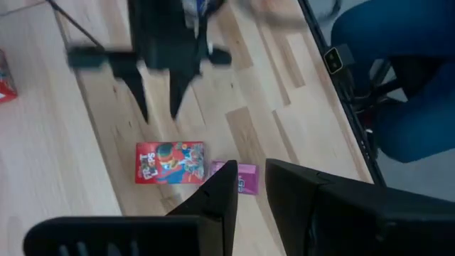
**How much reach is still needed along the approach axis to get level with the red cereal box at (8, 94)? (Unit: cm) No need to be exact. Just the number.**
19

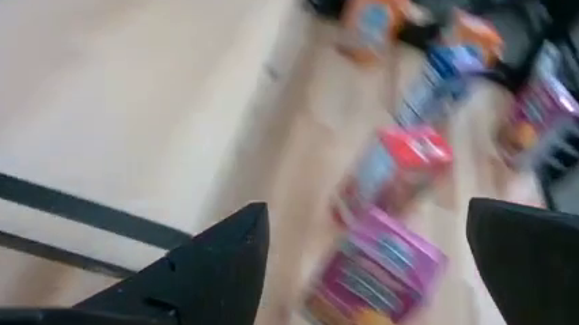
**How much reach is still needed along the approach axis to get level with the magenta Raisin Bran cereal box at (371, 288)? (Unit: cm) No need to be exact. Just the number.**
17

